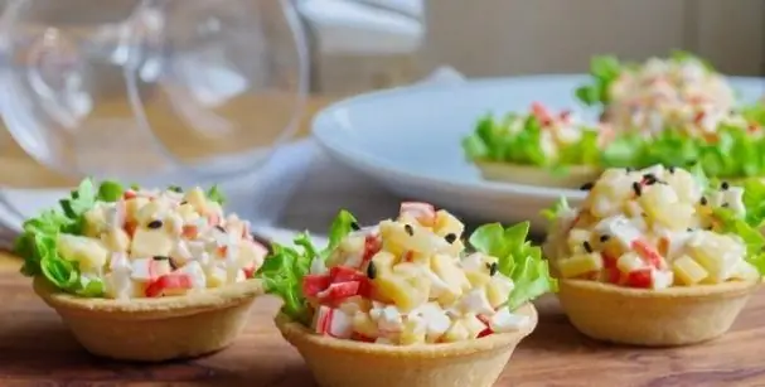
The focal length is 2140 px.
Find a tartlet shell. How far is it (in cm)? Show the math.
Position in the image: (155, 320)
Edge pixels: (64, 323), (246, 320)
Size in pixels = sqrt((246 - 64)^2 + (323 - 320)^2) = 182 px
Real size: about 4.7 cm
Depth = focal length * real size / size in pixels = 2140 * 4.7 / 182 = 55.3 cm
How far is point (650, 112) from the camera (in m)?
0.83
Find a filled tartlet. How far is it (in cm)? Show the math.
Position in the image: (144, 270)
Edge pixels: (15, 247), (260, 290)
Size in pixels = sqrt((260 - 15)^2 + (290 - 247)^2) = 249 px
Real size: about 6.5 cm
Depth = focal length * real size / size in pixels = 2140 * 6.5 / 249 = 55.9 cm
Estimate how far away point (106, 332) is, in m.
0.56
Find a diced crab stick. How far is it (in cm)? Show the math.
Position in the image: (169, 284)
Edge pixels: (146, 290), (190, 279)
Size in pixels = sqrt((190 - 146)^2 + (290 - 279)^2) = 45 px
Real size: about 1.2 cm
Depth = focal length * real size / size in pixels = 2140 * 1.2 / 45 = 57.1 cm
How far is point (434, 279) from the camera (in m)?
0.53
